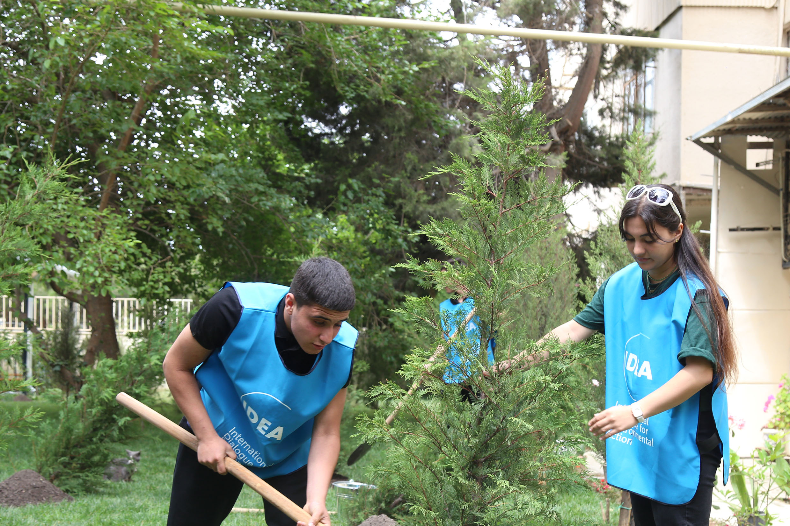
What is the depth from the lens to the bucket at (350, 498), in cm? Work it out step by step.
Edge pixels: (332, 487), (377, 487)
Physical span parallel to the image plane: about 34.7 cm
Span in pixels = 377 - 332 = 45 px
Focal length: about 840 px
Distance = focal length * physical span / span in pixels = 840 * 34.7 / 45 = 647.7 cm
